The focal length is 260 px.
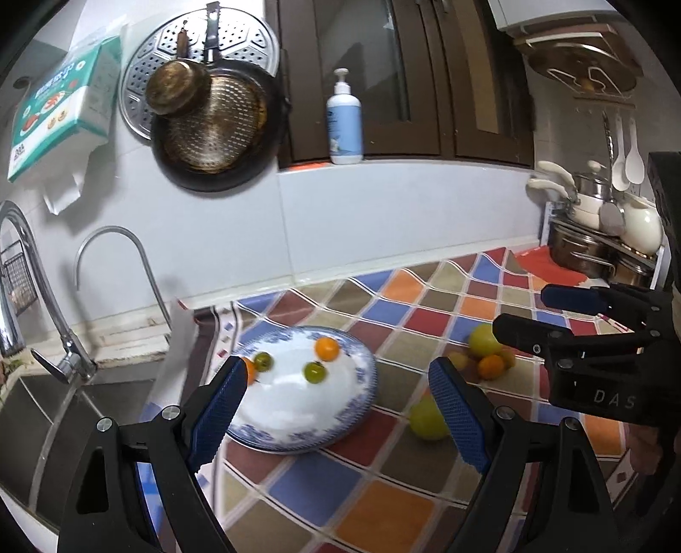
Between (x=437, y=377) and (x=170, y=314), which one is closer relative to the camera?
(x=437, y=377)

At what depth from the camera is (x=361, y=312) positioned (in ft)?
1.50

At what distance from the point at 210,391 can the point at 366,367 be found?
26.3 cm

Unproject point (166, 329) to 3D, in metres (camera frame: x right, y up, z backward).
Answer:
(-0.345, -0.100, -0.431)

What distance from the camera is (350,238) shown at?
489 mm

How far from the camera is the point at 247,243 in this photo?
1.439ft

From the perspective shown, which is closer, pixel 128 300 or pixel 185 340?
pixel 185 340

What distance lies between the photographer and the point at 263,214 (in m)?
0.43

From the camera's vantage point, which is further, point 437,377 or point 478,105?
point 478,105

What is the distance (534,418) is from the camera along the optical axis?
0.689ft

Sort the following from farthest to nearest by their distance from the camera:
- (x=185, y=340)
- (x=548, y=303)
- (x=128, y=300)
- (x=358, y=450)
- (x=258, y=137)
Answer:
(x=128, y=300) > (x=185, y=340) > (x=258, y=137) > (x=358, y=450) > (x=548, y=303)

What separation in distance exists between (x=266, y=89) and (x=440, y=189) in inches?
15.05

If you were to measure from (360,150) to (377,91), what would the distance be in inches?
6.80

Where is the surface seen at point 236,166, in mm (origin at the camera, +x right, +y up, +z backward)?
(-157, 170, -353)

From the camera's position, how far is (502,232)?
1.944 ft

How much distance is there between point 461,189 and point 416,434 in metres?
0.49

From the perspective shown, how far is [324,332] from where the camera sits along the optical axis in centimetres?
39.6

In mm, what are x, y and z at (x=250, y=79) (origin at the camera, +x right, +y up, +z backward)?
(-131, 293, -291)

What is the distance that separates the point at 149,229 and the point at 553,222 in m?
0.97

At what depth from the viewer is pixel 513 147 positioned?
0.58 metres

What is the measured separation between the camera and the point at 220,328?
1.445 feet

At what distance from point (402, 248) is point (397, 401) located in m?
0.33

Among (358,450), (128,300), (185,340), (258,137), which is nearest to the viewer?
(358,450)
